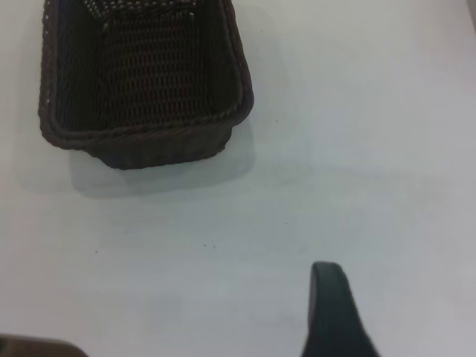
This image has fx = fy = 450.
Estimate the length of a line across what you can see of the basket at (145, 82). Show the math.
True span ≈ 19.7 cm
Edges: (40, 85), (251, 85)
Span in the image = 251 - 40 = 211 px
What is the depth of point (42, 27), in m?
0.616
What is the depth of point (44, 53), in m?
0.446
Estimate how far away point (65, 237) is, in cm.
46.2
